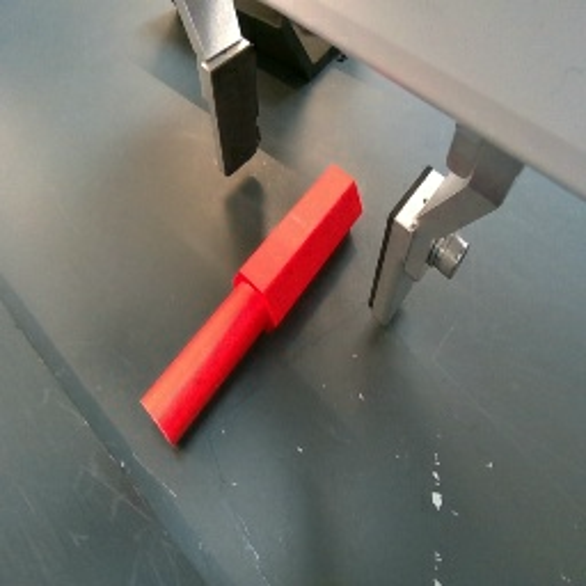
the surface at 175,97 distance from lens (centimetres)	21
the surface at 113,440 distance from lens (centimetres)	12
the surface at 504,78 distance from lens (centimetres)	6
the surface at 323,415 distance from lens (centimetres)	12
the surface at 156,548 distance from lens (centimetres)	9
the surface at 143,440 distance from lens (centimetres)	12
